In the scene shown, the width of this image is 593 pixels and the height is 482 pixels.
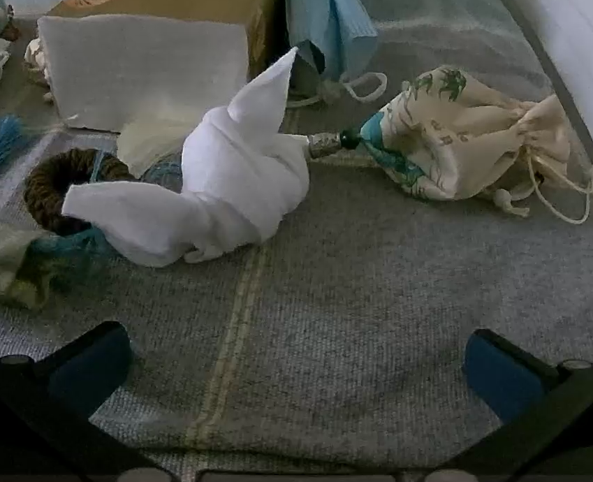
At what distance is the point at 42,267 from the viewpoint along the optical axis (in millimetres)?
158

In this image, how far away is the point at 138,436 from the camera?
0.13 metres

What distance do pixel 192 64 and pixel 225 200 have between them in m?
0.07

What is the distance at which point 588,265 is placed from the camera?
18.5 centimetres

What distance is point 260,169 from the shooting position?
0.574 feet

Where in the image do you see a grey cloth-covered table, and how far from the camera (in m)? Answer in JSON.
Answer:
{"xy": [353, 326], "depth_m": 0.164}

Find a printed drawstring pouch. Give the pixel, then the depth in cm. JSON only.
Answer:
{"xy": [464, 137], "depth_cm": 18.8}

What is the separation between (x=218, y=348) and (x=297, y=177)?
0.07 meters

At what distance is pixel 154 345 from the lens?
157 mm

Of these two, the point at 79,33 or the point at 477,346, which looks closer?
the point at 477,346

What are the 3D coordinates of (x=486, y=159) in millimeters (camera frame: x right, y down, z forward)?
(72, -30, 188)

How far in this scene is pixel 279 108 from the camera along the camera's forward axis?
18.1 cm

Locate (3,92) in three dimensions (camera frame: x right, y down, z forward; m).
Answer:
(-0.171, -0.084, 0.261)

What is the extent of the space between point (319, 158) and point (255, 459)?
0.437ft

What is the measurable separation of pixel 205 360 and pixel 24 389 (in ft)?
0.26

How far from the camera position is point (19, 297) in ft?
0.51

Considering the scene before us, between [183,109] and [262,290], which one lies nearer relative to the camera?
[262,290]

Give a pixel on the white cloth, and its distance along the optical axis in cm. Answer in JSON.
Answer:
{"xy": [227, 179], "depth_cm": 16.7}

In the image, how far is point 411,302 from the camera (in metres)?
0.17

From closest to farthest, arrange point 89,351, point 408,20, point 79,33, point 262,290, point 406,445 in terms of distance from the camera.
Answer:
point 89,351
point 406,445
point 262,290
point 79,33
point 408,20

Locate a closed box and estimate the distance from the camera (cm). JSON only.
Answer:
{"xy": [171, 26], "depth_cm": 19.2}
